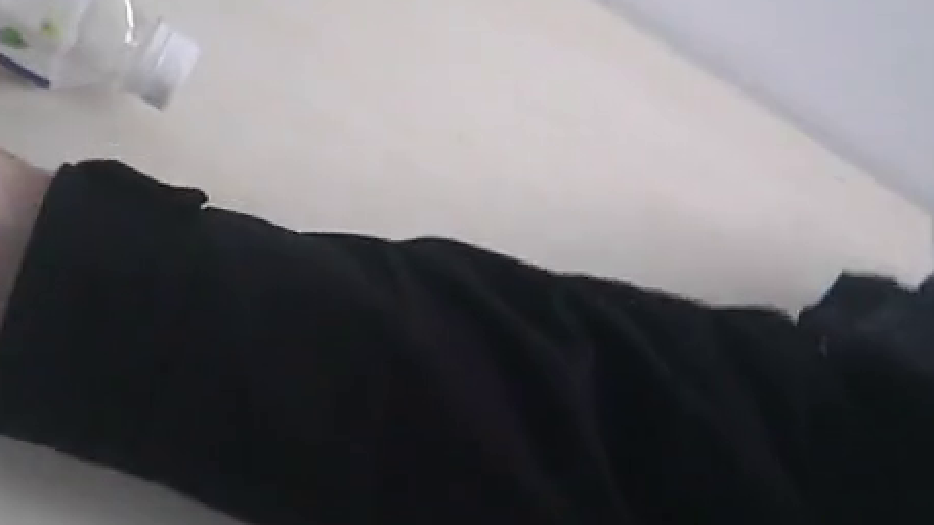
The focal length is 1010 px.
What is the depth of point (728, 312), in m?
0.428
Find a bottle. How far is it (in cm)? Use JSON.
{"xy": [50, 11], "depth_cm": 35.1}
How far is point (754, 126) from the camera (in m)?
0.651
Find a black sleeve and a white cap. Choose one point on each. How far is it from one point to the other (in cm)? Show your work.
Black sleeve: at (586, 450), depth ≈ 36.4 cm
White cap: at (162, 62), depth ≈ 38.4 cm
Offset in the image plane ≈ 21.4 cm
Depth offset = 38.4 - 36.4 = 2.0 cm
Straight-line distance = √(offset in the image plane² + depth offset²) = √(21.4² + 2.0²) = 21.5 cm
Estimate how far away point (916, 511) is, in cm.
38.6
